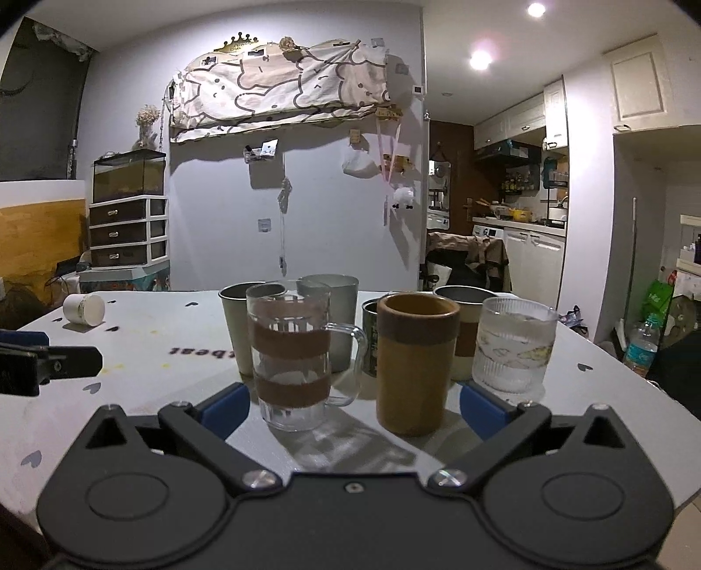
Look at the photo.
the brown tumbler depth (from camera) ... 10.2 in.
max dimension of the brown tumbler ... 5.4 in.
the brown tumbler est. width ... 2.6 in.
